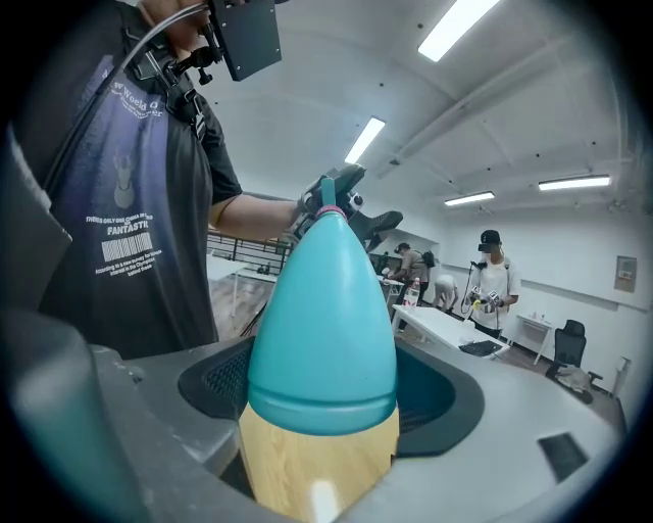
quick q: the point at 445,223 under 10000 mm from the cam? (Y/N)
Y
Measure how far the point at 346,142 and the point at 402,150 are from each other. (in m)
1.633 m
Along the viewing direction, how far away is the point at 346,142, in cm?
390.0 cm
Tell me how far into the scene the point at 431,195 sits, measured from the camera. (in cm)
490.3 cm
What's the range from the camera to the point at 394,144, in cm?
336.4 cm
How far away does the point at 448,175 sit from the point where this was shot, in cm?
357.5 cm
